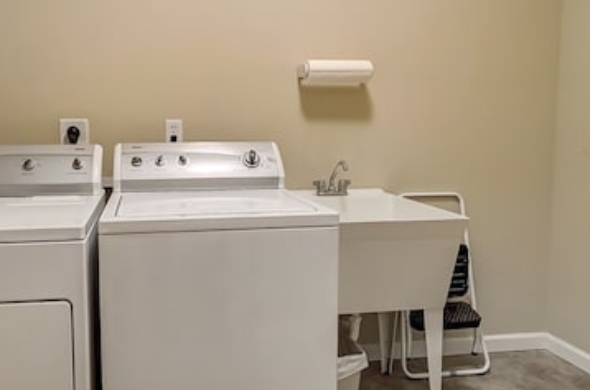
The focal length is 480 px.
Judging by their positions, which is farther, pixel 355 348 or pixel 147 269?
pixel 355 348

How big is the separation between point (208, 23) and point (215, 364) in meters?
1.36

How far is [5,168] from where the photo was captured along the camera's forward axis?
153 centimetres

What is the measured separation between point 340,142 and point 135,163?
942mm

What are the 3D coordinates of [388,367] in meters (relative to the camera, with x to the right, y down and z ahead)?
(0.40, 0.78, 2.37)

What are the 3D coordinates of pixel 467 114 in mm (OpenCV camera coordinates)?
(767, -381, 2378)

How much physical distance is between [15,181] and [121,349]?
74 cm

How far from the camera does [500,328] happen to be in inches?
103

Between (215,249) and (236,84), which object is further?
(236,84)

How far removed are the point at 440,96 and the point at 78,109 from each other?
1.62m

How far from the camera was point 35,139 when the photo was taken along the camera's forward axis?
71.9 inches

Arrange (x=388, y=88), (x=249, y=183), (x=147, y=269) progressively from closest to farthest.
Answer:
(x=147, y=269) → (x=249, y=183) → (x=388, y=88)

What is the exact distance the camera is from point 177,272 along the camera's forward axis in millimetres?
1258

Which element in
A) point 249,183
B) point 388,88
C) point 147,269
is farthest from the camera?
point 388,88

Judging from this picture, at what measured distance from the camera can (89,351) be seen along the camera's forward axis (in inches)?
47.6

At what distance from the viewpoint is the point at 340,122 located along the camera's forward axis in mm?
2210

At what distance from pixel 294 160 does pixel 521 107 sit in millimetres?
1112

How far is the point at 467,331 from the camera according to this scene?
2.55m

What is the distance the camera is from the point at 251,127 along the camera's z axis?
2094 mm

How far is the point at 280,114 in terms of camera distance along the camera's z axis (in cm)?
212

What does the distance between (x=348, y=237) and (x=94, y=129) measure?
1.11m

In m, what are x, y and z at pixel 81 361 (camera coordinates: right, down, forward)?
(-0.55, 0.43, 1.18)
